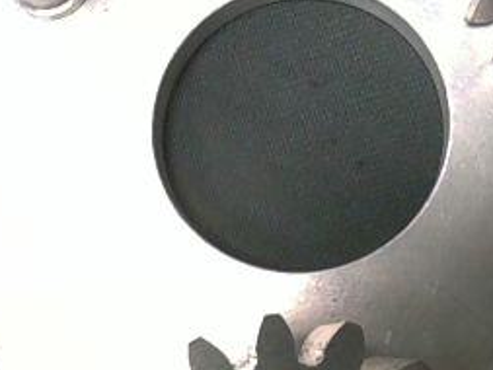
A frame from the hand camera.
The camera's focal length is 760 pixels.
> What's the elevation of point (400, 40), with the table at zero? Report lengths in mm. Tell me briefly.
It's 0 millimeters up.
